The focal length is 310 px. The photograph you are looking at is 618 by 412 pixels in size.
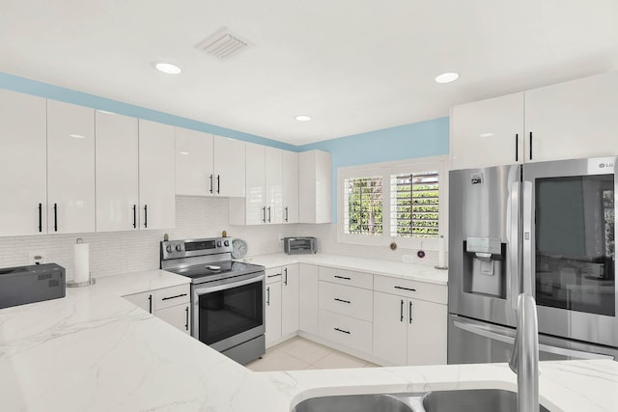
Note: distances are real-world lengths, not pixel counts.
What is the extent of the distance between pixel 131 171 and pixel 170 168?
0.32 metres

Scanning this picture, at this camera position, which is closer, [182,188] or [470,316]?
[470,316]

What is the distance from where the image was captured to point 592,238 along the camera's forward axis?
70.1 inches

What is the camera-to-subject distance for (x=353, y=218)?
3758mm

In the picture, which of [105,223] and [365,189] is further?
[365,189]

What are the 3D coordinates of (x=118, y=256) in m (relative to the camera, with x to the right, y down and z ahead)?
(-1.67, 0.44, 2.70)

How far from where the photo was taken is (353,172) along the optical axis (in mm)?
3760

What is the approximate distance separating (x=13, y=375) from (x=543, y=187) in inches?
107

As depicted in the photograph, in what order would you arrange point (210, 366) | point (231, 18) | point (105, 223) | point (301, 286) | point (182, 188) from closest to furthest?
point (210, 366)
point (231, 18)
point (105, 223)
point (182, 188)
point (301, 286)

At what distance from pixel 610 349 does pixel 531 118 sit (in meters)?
1.47

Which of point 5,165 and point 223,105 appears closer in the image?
point 5,165

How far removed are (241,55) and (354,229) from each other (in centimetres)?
244

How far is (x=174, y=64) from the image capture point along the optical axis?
193 centimetres

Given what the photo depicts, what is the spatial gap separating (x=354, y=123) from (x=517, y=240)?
73.3 inches

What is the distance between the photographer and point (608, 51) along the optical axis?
5.79 feet

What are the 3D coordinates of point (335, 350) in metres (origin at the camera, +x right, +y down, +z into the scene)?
(0.28, 1.52, 3.23)

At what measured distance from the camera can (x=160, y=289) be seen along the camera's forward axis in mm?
2324

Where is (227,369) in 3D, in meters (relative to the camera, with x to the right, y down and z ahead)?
(-0.28, 0.57, 1.07)

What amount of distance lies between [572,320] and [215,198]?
10.3 feet

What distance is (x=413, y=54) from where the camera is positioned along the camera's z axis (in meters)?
1.82

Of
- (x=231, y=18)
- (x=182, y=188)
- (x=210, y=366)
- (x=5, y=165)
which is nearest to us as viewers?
(x=210, y=366)

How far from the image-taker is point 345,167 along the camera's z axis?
384cm

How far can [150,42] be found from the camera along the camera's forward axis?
169 cm
